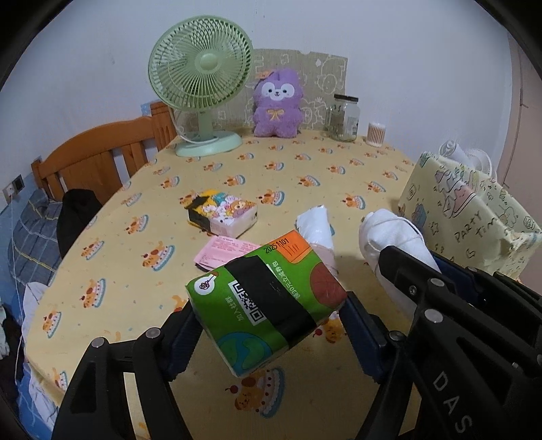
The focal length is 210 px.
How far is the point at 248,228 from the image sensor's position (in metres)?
0.233

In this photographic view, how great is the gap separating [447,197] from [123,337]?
328mm

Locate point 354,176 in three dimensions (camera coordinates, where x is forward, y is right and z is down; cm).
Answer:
(35.1, 14.8, -11.0)

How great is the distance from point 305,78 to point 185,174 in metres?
0.493

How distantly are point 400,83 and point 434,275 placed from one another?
0.792 m

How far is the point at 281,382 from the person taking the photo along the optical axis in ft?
0.374

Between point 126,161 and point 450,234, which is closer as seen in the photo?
point 450,234

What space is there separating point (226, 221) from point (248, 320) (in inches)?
5.23

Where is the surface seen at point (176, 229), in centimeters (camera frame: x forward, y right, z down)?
(23.4, -11.7, -0.8)

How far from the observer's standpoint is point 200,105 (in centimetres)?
34.2

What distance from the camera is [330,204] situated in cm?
27.6

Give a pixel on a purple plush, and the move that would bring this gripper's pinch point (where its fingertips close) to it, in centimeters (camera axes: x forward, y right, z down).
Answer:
(278, 105), offset (35.2, 1.3, -38.9)

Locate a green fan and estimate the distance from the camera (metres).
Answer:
(200,91), 0.311 metres

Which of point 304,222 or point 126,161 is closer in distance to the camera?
point 304,222

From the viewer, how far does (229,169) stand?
0.363 metres

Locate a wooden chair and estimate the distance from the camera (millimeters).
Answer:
(102, 159), 581 millimeters

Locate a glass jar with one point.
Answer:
(346, 118)

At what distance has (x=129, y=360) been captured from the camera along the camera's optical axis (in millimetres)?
57

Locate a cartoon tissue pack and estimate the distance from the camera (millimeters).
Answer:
[224,217], 212 millimeters

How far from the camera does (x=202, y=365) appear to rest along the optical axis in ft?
0.397

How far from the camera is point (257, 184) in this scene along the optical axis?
0.317 m

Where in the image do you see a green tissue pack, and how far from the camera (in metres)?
[268,301], 0.097 metres

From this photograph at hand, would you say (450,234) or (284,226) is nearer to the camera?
(450,234)
